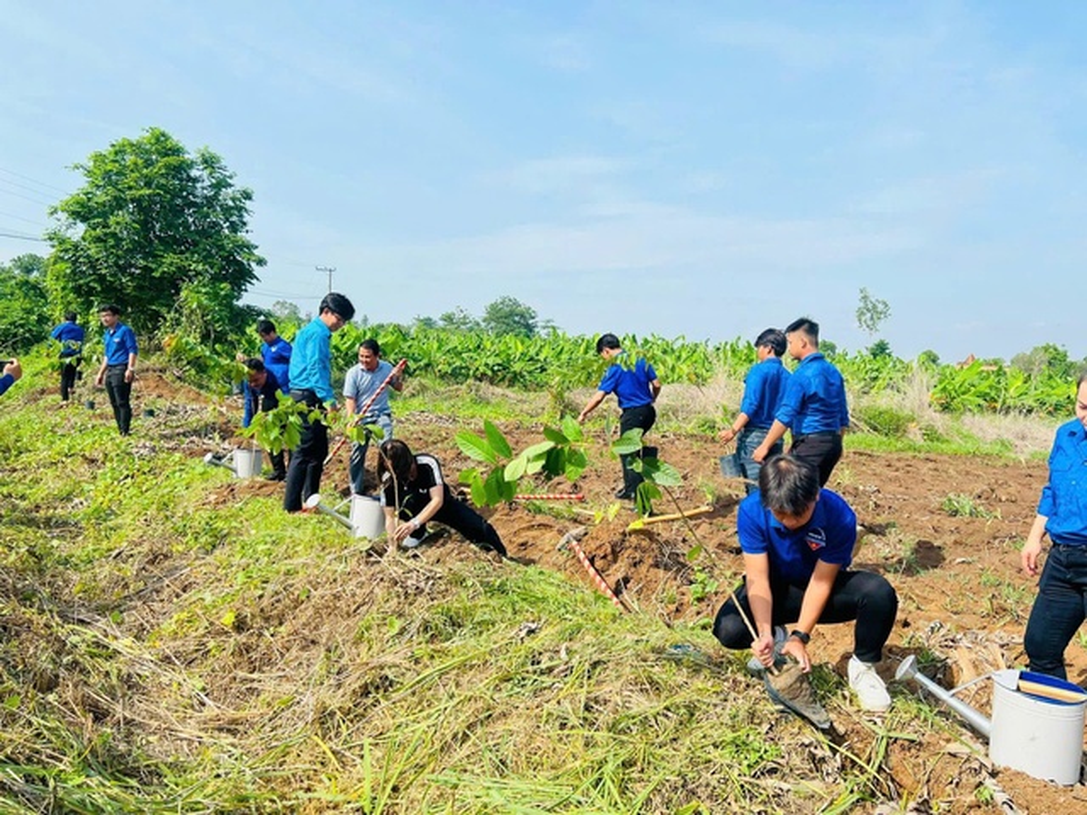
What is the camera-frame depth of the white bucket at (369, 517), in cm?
482.4
